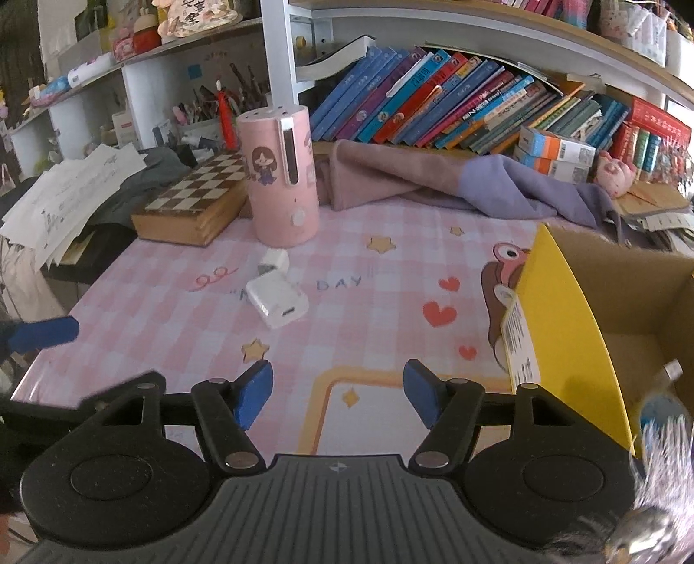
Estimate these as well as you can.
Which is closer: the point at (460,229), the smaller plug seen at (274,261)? smaller plug seen at (274,261)
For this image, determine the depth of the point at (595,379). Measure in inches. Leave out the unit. 4.9
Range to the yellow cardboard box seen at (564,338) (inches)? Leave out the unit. 6.5
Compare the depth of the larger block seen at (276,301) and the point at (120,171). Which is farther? point at (120,171)
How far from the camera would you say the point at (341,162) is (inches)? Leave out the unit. 18.2
